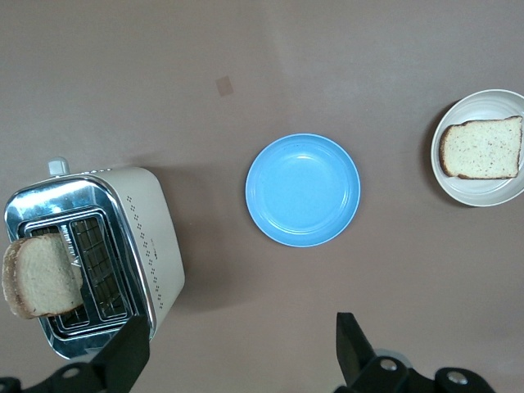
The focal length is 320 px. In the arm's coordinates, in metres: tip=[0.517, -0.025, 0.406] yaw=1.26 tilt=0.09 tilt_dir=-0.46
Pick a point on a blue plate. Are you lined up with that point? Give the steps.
Blue plate: at (303, 184)
Spot straight below the gripper: (261, 194)
Error right in the picture ≈ 0.074 m
Error up in the picture ≈ 0.017 m
Picture right, in the arm's axes = (cos(yaw), sin(yaw)) = (cos(1.26), sin(1.26)) = (0.306, 0.952)
Picture up, in the arm's axes = (-sin(yaw), cos(yaw)) = (-0.952, 0.306)
Move = error right · picture right + error up · picture up = 0.074 · (0.306, 0.952) + 0.017 · (-0.952, 0.306) = (0.006, 0.076) m
Goal = tip + move = (0.517, -0.025) + (0.006, 0.076) = (0.523, 0.051) m
Distance to move = √(0.006² + 0.076²) = 0.076 m
Lined up (within 0.02 m)? 0.076 ≥ 0.02, so no
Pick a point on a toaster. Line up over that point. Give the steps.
Toaster: at (110, 214)
Spot straight below the gripper: (261, 194)
Error right in the picture ≈ -0.187 m
Error up in the picture ≈ 0.006 m (measured parallel to the ground, though from here the point appears below the landing spot)
Picture right, in the arm's axes = (cos(yaw), sin(yaw)) = (cos(1.26), sin(1.26)) = (0.306, 0.952)
Picture up, in the arm's axes = (-sin(yaw), cos(yaw)) = (-0.952, 0.306)
Move = error right · picture right + error up · picture up = -0.187 · (0.306, 0.952) + 0.006 · (-0.952, 0.306) = (-0.063, -0.176) m
Goal = tip + move = (0.517, -0.025) + (-0.063, -0.176) = (0.454, -0.201) m
Distance to move = √((-0.063)² + (-0.176)²) = 0.187 m
Lined up already (within 0.02 m)? 0.187 ≥ 0.02, so no
